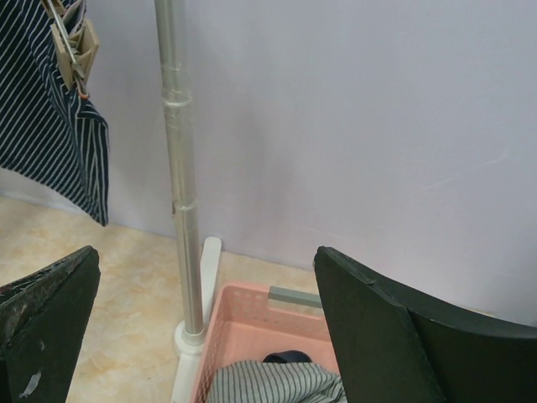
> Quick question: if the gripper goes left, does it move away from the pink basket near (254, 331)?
yes
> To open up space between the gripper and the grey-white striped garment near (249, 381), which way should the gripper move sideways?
left
